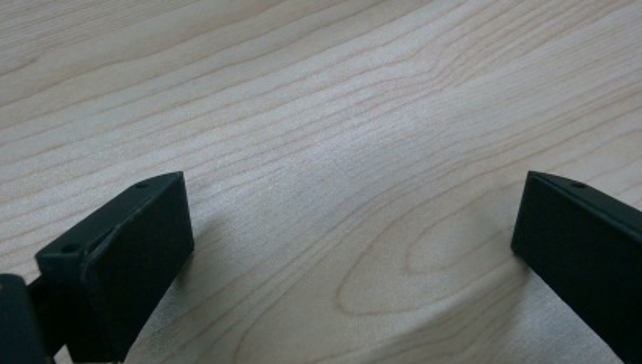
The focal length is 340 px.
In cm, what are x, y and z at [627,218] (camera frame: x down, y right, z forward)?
(0.7, 5.8, 6.3)

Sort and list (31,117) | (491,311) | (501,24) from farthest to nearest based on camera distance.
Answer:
1. (501,24)
2. (31,117)
3. (491,311)

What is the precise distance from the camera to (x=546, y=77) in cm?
13.4

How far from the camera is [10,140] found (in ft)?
0.394

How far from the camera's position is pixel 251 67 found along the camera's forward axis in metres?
0.135

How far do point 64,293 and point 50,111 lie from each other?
0.329ft

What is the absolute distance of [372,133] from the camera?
0.123m

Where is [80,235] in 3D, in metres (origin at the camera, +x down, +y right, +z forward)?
(0.010, -0.044, 0.061)

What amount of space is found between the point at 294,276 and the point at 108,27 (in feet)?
0.433

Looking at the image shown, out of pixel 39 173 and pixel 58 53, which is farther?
pixel 58 53

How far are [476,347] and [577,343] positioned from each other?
0.029 metres

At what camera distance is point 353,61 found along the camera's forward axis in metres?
0.137

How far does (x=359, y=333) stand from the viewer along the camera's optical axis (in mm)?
95

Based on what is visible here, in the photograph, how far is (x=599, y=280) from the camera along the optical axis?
0.066 metres

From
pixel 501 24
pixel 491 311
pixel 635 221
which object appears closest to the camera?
pixel 635 221

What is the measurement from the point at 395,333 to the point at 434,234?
0.108 ft

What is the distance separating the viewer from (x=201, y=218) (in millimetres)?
109

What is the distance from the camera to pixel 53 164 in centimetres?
11.7

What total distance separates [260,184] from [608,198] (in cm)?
9.3

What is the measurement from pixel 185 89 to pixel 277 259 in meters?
0.075

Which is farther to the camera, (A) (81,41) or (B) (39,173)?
(A) (81,41)

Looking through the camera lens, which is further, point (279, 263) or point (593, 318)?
point (279, 263)

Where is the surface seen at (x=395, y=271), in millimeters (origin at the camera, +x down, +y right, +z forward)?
(27, 23, 103)
